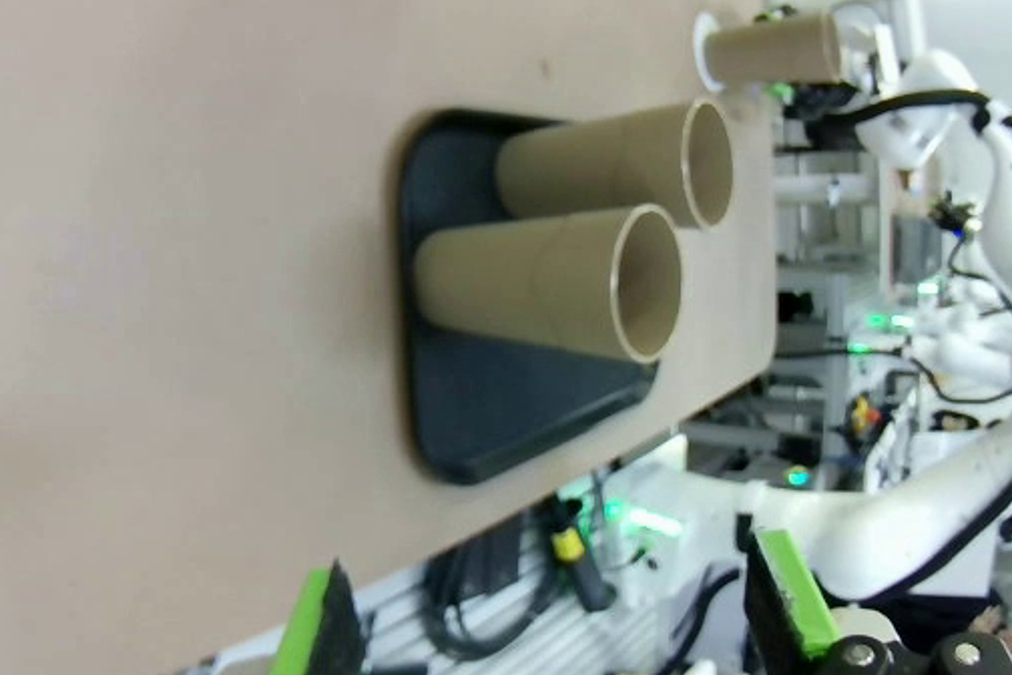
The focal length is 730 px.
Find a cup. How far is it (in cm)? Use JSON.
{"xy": [575, 282], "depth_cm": 37.9}
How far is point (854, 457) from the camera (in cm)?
245.4
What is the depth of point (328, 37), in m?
0.414
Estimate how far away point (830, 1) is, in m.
3.453
